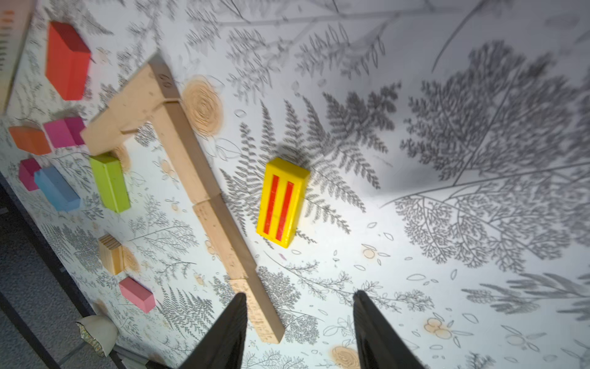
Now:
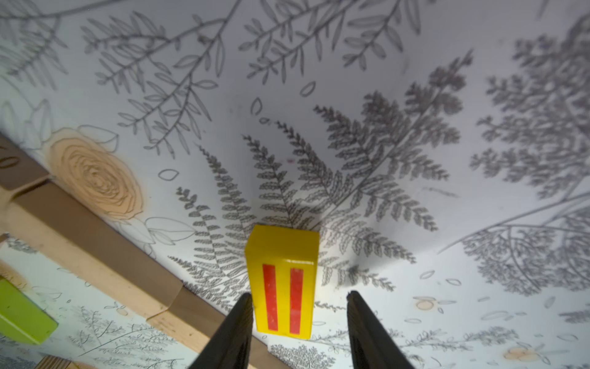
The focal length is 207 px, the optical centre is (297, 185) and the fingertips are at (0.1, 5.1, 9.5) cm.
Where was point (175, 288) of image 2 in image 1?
[216, 191]
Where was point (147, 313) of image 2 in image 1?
[196, 200]
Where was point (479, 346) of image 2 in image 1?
[406, 309]
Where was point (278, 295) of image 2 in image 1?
[276, 202]
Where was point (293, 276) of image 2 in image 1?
[288, 188]
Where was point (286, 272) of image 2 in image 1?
[284, 184]
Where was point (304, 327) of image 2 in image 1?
[285, 234]
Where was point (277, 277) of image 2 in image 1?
[278, 187]
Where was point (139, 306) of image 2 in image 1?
[193, 193]
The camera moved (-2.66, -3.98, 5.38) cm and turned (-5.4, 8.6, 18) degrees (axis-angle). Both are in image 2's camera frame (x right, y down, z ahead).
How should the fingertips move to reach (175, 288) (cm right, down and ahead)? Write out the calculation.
Match in image 1: (216, 191)
Lens distortion: small
Corrected for the turn = (216, 191) rotated by (5.4, -8.6, -18) degrees = (182, 203)
Shift in y = 203 - 288 = -85 px
Pixels from centre = 203 - 185 = 18 px
Depth = (focal length * move down - pixels from centre * move ahead) / shift = (207 * (-3.98) - 18 * 5.38) / (-85) = (-823.86 - 96.84) / (-85) = -920.7 / (-85) = 10.8 cm
Right of the camera: about -6.4 cm
Down from the camera: about 5.0 cm
From the fingertips = (right, down, depth) - fingertips = (-6.4, 5.0, 10.8) - (0.1, 5.1, 9.5) = (-6.5, -0.1, 1.3) cm
Between the fingers? no
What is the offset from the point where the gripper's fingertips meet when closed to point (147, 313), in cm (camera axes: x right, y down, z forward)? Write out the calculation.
Match in image 1: (196, 200)
Lens distortion: small
Corrected for the turn = (196, 200) rotated by (5.4, -8.6, -18) degrees = (164, 219)
Shift in y = 219 - 313 = -94 px
Pixels from centre = 219 - 185 = 34 px
Depth = (focal length * move down - pixels from centre * move ahead) / shift = (207 * (-3.98) - 34 * 5.38) / (-94) = (-823.86 - 182.92) / (-94) = -1006.78 / (-94) = 10.7 cm
Right of the camera: about -7.8 cm
Down from the camera: about 6.2 cm
From the fingertips = (right, down, depth) - fingertips = (-7.8, 6.2, 10.7) - (0.1, 5.1, 9.5) = (-7.9, 1.1, 1.2) cm
Between the fingers? no
